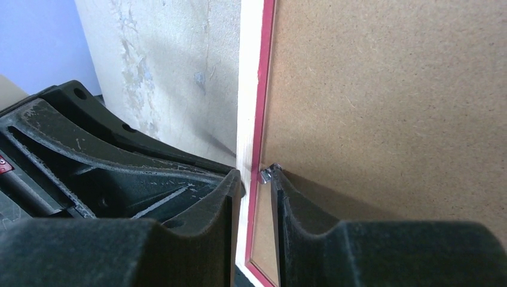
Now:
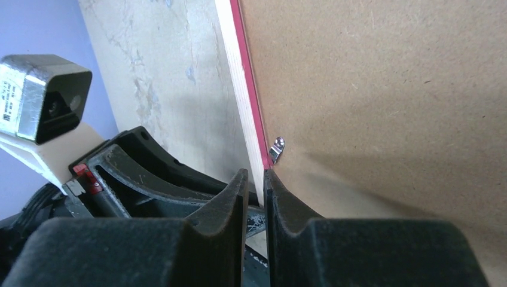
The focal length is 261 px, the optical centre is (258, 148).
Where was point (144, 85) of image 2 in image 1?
[136, 54]
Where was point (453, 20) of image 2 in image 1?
out of view
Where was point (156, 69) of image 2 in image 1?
[155, 48]
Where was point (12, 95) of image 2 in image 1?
out of view
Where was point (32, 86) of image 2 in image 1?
out of view
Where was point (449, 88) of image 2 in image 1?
out of view
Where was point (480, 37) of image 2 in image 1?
out of view
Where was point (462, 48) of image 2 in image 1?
out of view
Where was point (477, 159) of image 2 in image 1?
out of view
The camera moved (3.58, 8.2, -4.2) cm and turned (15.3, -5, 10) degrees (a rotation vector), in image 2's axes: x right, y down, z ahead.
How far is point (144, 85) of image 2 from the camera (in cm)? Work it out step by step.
Same point in image 1: (136, 54)
Lens distortion: small
With the camera's turn undone = (136, 54) rotated by (-15.3, 5, -10) degrees = (160, 148)
Disparity in y = 148 - 85 = 63 px
Pixels from centre = 148 - 148 = 0 px
Depth = (focal length · move down - pixels from centre · move ahead) / disparity = (261 · 8.2 - 0 · (-4.2)) / 63 = (2140.2 - 0) / 63 = 2140.2 / 63 = 34.0 cm
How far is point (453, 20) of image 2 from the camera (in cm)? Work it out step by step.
Same point in image 1: out of view, so can't triangulate
Depth ≈ 9.1 cm
